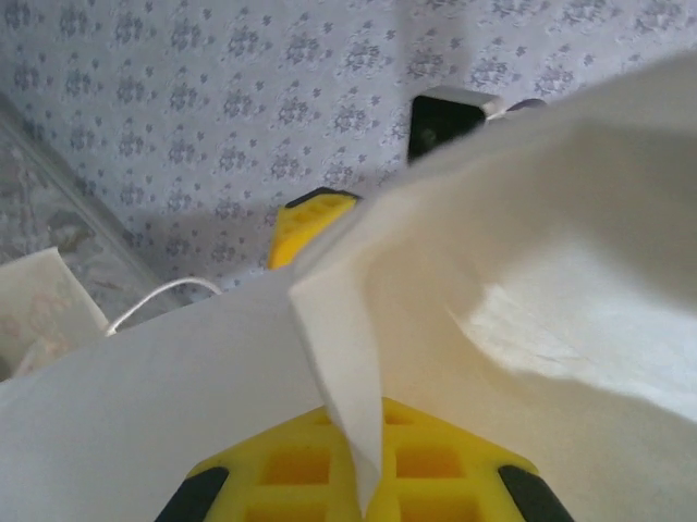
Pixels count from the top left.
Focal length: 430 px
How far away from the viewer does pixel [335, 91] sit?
61.9 centimetres
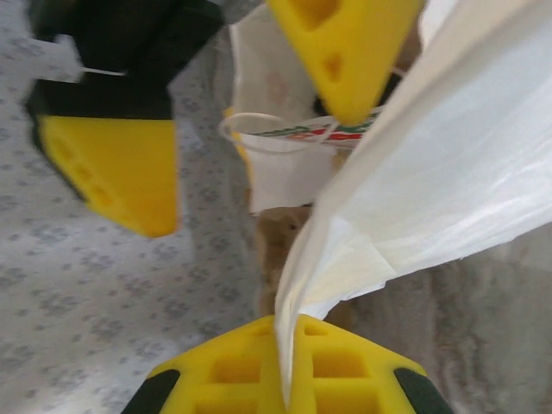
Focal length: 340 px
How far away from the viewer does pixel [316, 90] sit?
43.2 centimetres
